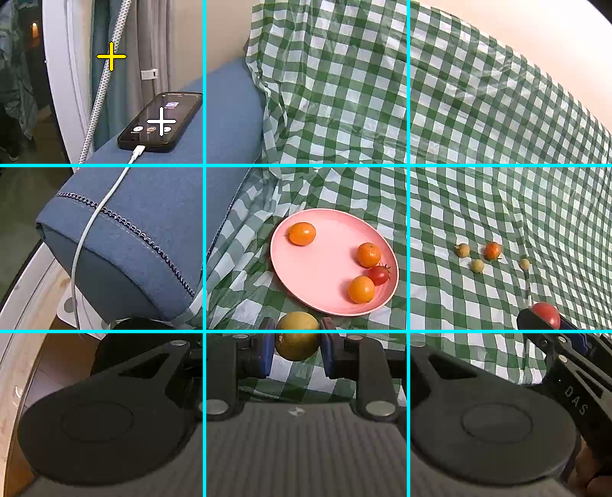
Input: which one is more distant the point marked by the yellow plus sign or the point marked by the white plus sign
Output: The point marked by the yellow plus sign, by depth.
